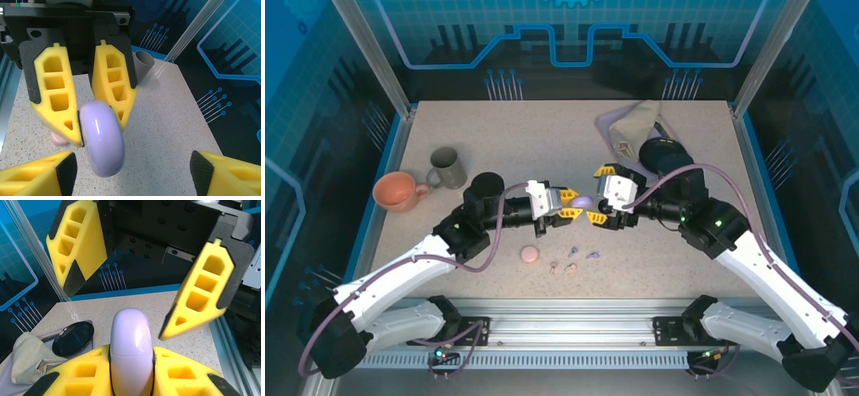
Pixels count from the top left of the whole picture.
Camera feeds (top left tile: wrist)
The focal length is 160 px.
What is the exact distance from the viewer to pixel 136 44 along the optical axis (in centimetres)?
83.7

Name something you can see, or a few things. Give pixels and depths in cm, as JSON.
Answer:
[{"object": "case", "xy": [102, 139], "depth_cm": 8.5}]

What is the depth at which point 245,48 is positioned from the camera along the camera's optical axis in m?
0.60

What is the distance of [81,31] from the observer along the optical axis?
4.74 inches

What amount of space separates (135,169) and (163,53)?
2.279 ft

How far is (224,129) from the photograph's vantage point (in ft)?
2.06

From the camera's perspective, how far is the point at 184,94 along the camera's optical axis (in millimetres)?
752

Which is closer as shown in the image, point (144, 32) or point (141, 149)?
point (141, 149)

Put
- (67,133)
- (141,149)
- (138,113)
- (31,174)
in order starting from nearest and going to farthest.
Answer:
(31,174)
(67,133)
(141,149)
(138,113)

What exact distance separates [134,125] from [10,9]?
448 millimetres

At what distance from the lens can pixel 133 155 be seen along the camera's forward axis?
0.45m

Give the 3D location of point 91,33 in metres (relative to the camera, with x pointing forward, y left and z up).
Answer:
(0.117, 0.029, 0.048)

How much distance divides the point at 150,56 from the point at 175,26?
0.33 meters

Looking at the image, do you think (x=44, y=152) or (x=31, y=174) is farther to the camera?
(x=44, y=152)

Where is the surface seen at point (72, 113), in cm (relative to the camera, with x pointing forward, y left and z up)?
(9.9, 3.6, -0.8)

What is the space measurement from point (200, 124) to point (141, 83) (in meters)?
0.30

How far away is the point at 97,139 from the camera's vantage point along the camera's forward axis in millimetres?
85

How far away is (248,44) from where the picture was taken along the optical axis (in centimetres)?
59.1
